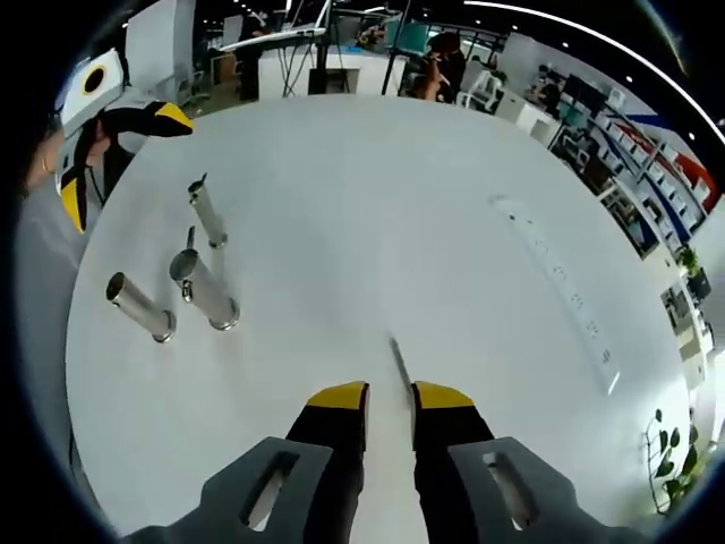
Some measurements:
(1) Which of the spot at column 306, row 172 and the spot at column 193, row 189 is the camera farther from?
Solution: The spot at column 306, row 172
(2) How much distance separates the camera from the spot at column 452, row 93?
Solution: 62.7 in
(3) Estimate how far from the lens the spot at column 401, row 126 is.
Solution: 14.6 in
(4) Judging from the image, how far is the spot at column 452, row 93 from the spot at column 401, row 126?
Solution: 75.8 in
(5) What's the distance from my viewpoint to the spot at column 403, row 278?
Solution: 7.5 in
